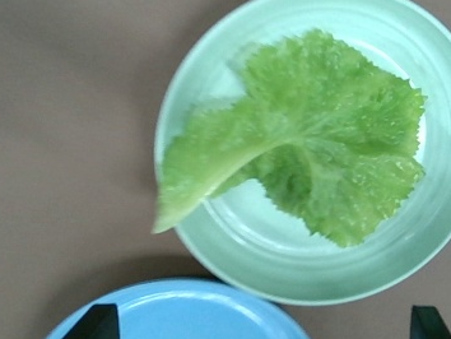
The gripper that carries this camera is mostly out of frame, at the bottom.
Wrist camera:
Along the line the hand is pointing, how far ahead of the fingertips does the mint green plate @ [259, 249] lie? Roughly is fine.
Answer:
approximately 16 cm
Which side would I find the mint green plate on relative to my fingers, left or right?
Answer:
left
